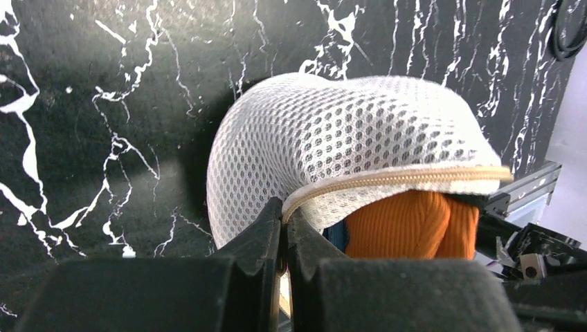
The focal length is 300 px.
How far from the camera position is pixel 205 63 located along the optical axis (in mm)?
202

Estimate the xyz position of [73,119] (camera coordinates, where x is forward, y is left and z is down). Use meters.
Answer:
(0.175, 0.127, -0.029)

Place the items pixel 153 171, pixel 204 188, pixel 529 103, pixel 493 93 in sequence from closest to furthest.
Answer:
1. pixel 153 171
2. pixel 204 188
3. pixel 493 93
4. pixel 529 103

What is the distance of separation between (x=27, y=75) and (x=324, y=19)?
19.9 cm

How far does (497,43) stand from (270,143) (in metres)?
0.381

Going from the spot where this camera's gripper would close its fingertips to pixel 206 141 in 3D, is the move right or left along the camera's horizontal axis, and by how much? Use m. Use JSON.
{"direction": "left", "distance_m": 0.057}

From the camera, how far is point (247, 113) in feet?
0.519

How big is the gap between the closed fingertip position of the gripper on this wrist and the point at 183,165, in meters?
0.101

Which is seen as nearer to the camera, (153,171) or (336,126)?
(336,126)

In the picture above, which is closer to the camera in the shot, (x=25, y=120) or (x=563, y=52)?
(x=25, y=120)

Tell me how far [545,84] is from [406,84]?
506 millimetres

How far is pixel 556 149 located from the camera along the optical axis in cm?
58.9

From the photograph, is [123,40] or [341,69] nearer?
[123,40]

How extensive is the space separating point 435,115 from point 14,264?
0.247 m

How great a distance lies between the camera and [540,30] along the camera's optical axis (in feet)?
1.337

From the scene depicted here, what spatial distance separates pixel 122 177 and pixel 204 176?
0.055 m

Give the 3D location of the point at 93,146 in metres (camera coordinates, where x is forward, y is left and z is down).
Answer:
(0.184, 0.121, -0.014)

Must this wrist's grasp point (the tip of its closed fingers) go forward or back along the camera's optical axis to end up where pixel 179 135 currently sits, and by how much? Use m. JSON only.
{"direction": "forward", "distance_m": 0.059}

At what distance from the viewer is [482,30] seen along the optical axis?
1.126ft

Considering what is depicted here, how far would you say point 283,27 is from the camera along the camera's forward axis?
22.2 cm

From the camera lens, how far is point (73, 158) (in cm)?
18.1

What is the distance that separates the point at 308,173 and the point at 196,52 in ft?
0.431

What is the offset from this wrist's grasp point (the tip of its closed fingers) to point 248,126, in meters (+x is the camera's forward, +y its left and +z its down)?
(0.004, 0.018, -0.039)

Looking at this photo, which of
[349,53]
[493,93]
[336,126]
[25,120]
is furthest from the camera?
[493,93]

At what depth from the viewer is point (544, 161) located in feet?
1.984

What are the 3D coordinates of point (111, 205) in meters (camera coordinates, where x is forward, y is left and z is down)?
(0.200, 0.119, 0.025)

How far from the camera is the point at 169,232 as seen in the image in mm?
227
